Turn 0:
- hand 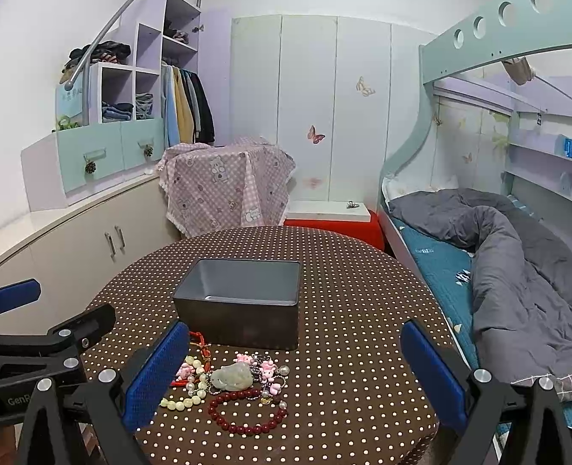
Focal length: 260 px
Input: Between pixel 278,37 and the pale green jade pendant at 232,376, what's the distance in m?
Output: 1.991 m
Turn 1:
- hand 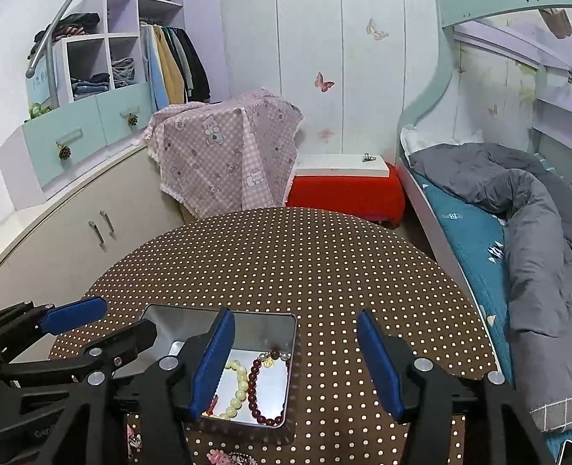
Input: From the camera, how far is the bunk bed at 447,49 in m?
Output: 1.094 m
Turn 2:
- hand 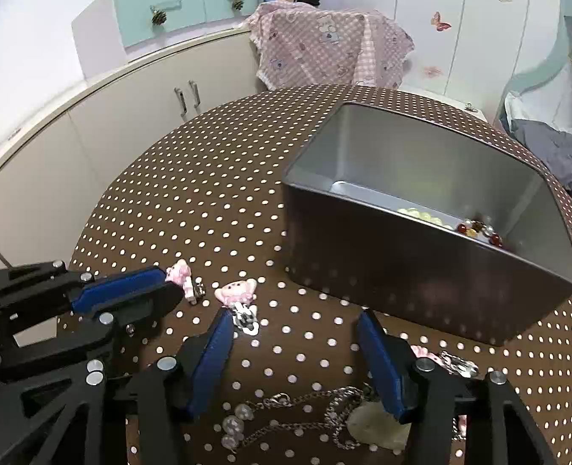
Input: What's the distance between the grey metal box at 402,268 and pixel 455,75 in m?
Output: 1.715 m
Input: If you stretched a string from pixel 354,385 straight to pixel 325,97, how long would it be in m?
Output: 0.336 m
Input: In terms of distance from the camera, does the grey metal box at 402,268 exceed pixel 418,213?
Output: No
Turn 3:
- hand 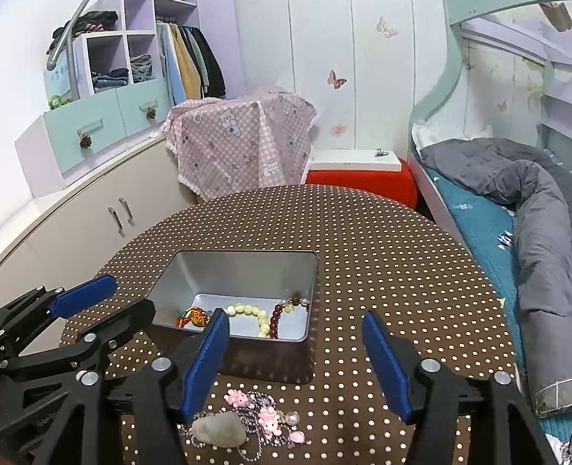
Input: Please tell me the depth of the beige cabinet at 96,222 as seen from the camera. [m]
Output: 0.725 m
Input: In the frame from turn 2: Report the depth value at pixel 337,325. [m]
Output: 0.126 m
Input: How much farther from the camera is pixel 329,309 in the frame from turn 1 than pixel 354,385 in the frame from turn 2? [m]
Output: 0.175 m
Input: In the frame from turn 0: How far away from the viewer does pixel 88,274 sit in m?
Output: 0.739 m
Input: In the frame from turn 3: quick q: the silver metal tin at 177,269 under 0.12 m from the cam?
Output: No
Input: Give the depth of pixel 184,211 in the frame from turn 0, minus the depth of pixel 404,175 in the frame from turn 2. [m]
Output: 1.136 m
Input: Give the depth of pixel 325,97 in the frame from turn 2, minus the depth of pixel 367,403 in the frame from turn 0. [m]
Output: 0.114 m
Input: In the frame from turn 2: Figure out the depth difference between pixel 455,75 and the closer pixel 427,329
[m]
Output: 1.006 m
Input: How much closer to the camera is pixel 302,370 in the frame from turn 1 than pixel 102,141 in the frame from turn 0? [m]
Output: 0.642 m
